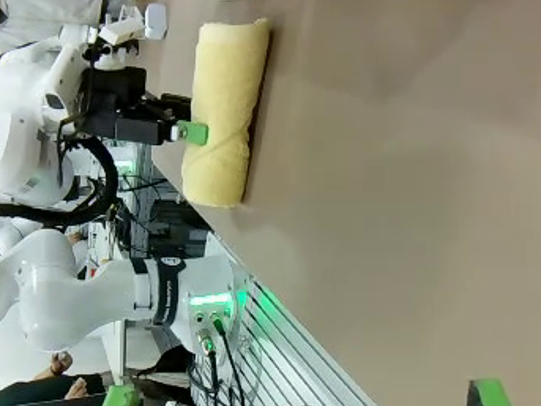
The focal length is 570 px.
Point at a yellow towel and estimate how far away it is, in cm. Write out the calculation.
Location: (229, 51)
Endpoints: (207, 204), (235, 26)
Span in pixels = √((235 − 207)² + (204 − 26)²) = 180 px
True span ≈ 20.8 cm
Distance = focal length × true span / span in pixels = 570 × 20.8 / 180 = 65.9 cm
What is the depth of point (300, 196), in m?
0.560
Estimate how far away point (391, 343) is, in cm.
42.6
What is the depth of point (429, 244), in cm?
39.3
